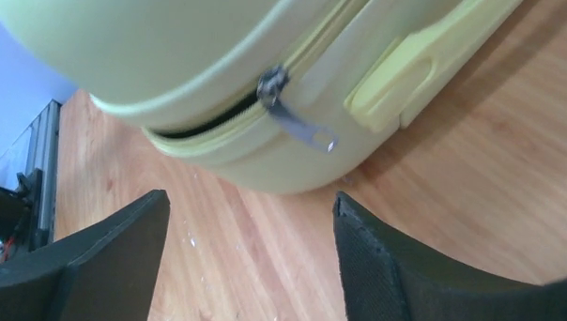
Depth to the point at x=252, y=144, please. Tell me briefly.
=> Roughly 18.3 centimetres.
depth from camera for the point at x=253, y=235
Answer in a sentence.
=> It's roughly 31.4 centimetres from the lens.
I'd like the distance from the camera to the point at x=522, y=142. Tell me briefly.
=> About 22.7 centimetres.
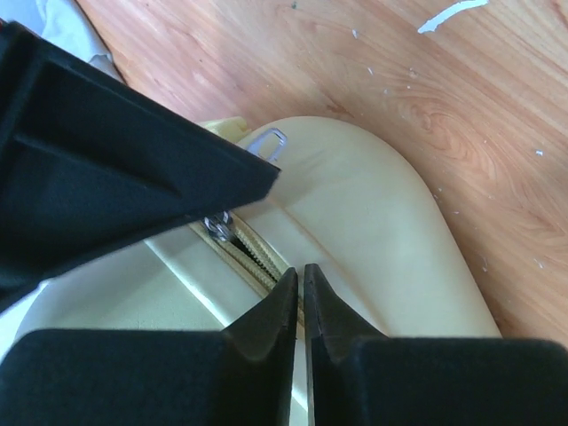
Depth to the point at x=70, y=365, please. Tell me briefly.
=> Roughly 3.3 centimetres.
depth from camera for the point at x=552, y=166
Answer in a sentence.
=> It's roughly 16.5 centimetres from the lens.
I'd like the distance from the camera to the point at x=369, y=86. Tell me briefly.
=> About 21.7 centimetres.
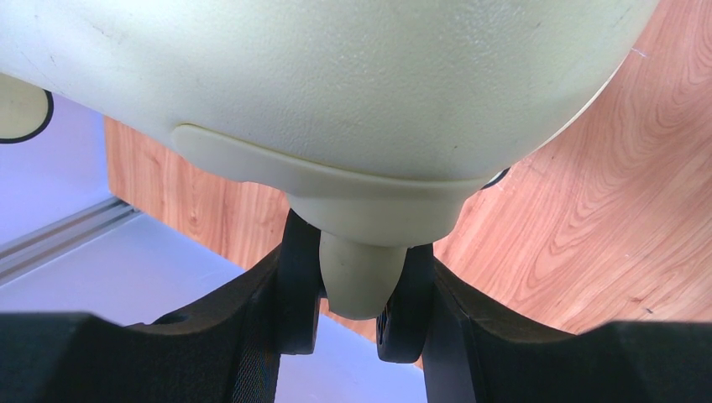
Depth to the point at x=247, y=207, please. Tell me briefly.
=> Roughly 43.5 centimetres.
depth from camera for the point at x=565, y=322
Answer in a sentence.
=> It's roughly 34.8 centimetres from the lens.
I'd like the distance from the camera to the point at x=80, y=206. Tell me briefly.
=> About 49.7 centimetres.
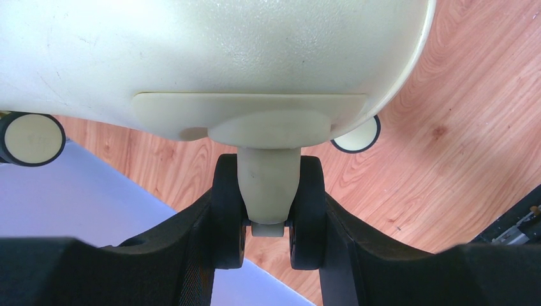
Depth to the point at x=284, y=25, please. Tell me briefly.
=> Roughly 6.0 centimetres.
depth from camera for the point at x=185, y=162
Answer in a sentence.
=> It's roughly 45.5 centimetres from the lens.
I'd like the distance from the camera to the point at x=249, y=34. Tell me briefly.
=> About 6.1 centimetres.
